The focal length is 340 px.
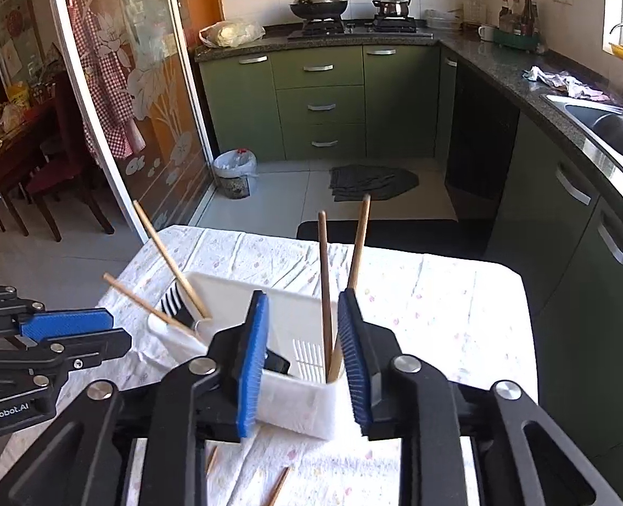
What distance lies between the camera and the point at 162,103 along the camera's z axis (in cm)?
131.4

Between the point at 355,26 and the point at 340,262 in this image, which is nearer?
the point at 340,262

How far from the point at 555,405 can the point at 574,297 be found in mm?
255

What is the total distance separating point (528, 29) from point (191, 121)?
181.5cm

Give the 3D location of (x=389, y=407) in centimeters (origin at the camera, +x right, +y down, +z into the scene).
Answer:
(1.8, 3.7, 7.2)

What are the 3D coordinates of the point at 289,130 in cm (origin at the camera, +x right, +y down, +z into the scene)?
(-12.0, -68.1, 179.7)

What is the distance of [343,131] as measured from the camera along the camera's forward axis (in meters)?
1.777

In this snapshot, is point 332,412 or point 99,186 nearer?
point 332,412

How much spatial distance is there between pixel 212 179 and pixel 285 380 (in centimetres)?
188.4

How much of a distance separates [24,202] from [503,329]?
3.406m

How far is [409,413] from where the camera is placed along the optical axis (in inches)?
2.66

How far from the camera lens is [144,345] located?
1.253ft

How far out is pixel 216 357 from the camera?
8.9 centimetres

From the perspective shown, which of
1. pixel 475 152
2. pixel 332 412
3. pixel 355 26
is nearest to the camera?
pixel 332 412

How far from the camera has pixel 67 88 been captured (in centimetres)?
113.5

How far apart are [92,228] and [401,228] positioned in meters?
1.794

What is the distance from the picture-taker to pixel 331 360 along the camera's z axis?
0.620 feet

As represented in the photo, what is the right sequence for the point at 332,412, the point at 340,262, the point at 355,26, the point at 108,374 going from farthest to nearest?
the point at 355,26 → the point at 340,262 → the point at 108,374 → the point at 332,412

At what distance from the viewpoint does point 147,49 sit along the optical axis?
3.682 ft

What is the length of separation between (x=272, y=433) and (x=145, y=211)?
120.8 cm

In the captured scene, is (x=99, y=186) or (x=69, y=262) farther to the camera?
(x=99, y=186)

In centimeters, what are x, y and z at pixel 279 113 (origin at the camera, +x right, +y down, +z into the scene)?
(-17.4, -75.6, 172.3)

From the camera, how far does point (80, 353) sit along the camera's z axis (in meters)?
0.134
